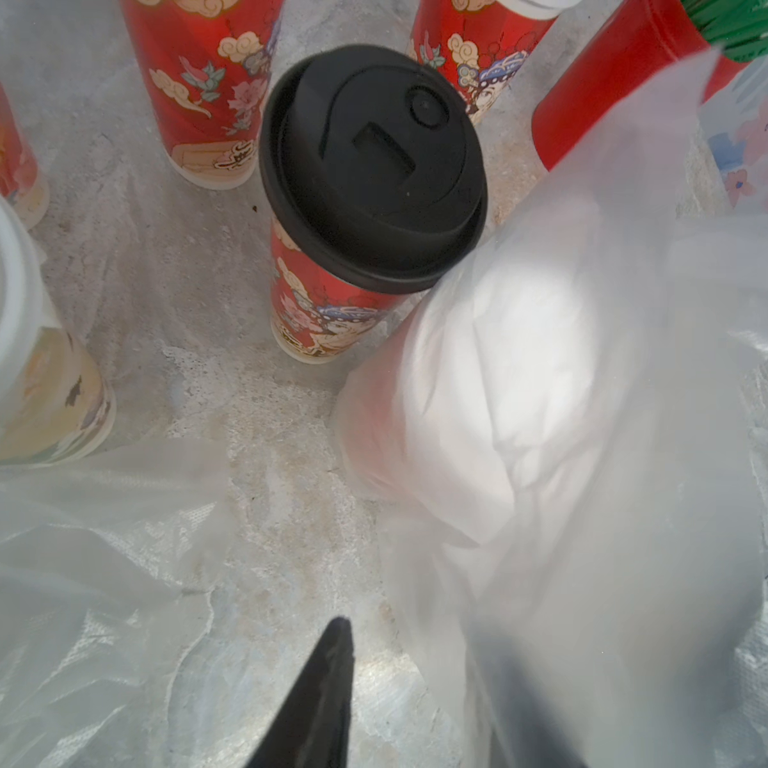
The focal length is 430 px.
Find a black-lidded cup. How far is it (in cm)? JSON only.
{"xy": [372, 169], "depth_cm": 14.3}
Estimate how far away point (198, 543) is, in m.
0.26
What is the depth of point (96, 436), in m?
0.23
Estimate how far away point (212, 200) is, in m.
0.30
